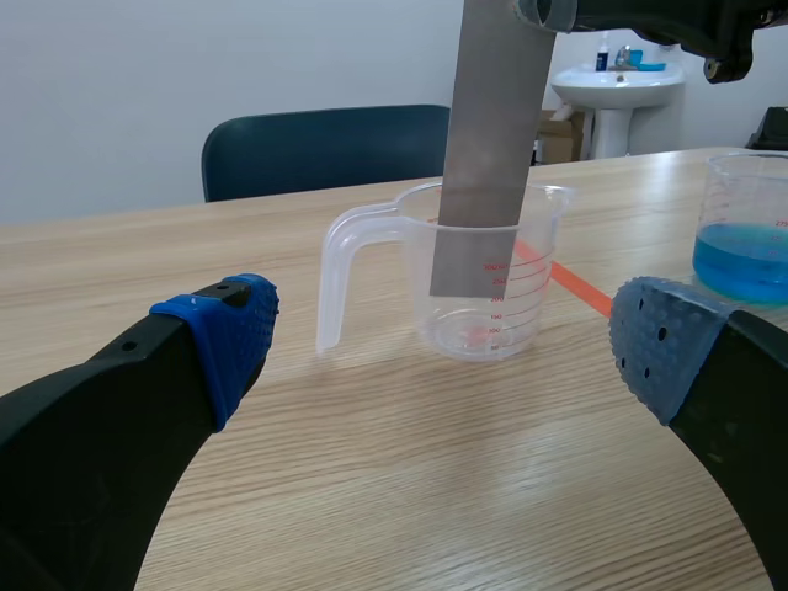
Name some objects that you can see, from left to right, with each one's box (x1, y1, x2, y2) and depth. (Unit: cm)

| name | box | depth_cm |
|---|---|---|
| dark blue chair | [202, 106, 449, 202] | 72.7 |
| clear plastic measuring cup | [316, 183, 571, 361] | 26.3 |
| cardboard box | [538, 111, 585, 164] | 204.3 |
| white pedestal sink | [552, 64, 685, 159] | 181.3 |
| metal faucet | [608, 46, 638, 71] | 193.8 |
| clear plastic measuring cup | [693, 151, 788, 303] | 31.8 |

